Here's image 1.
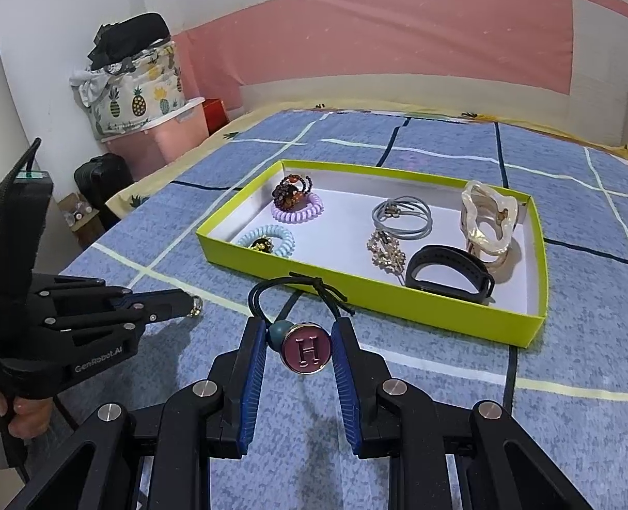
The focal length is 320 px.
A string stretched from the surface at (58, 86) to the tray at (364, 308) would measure 1.825m.
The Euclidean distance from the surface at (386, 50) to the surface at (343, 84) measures 0.290m.
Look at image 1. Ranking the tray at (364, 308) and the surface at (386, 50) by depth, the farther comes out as the surface at (386, 50).
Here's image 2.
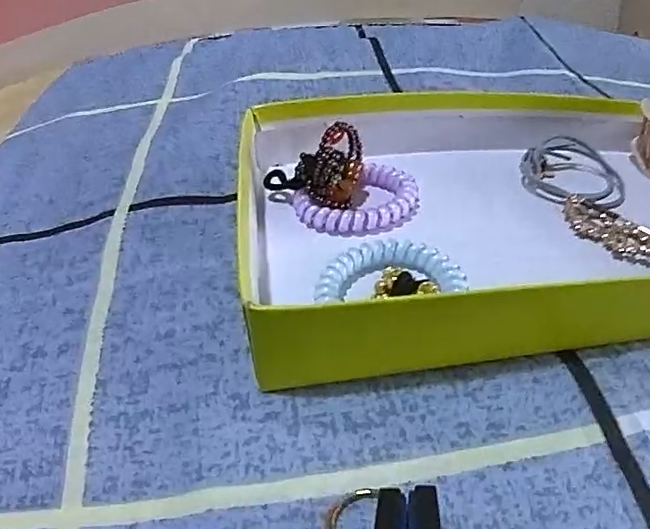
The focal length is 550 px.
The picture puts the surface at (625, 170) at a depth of 0.269m.
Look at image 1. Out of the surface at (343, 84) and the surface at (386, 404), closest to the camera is the surface at (386, 404).
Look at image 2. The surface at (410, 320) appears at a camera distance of 0.148m.
